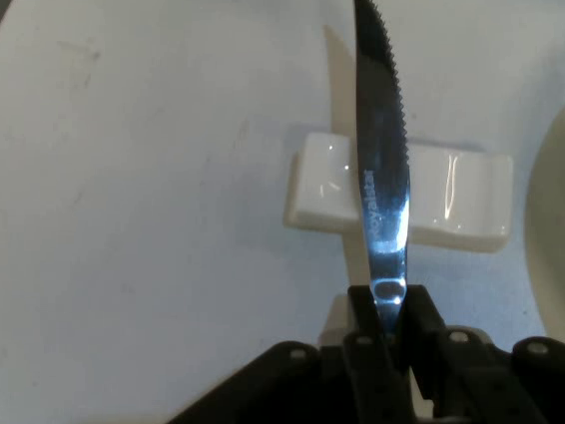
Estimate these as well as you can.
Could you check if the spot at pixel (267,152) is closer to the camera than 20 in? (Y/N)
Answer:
Y
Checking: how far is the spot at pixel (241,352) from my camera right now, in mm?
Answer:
Close to 210 mm.
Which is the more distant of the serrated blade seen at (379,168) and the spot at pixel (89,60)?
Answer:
It's the spot at pixel (89,60).
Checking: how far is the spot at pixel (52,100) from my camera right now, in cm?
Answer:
The spot at pixel (52,100) sits about 24.2 cm away.
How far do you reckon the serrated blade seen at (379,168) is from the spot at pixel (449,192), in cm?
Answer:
About 4.0 cm, straight-line.
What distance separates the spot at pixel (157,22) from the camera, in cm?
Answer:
It's 25.1 cm away.
